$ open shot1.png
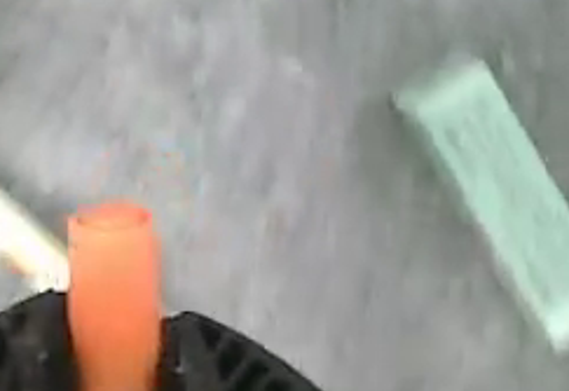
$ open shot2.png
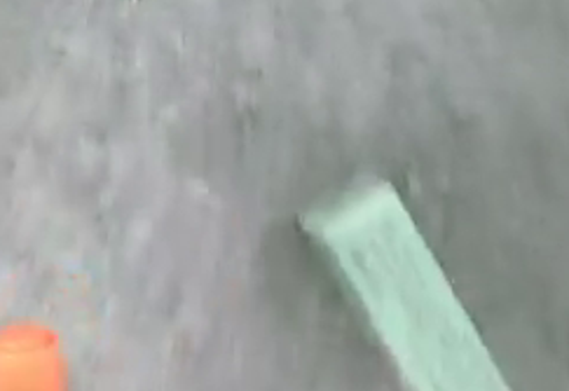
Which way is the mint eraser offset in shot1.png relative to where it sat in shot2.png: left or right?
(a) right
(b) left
(a)
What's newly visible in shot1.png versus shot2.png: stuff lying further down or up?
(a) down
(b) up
(a)
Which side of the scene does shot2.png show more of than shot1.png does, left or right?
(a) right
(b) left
(a)
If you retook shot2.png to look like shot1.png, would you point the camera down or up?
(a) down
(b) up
(a)
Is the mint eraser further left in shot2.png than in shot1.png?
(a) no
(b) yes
(b)
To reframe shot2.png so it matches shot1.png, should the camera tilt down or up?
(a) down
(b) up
(a)
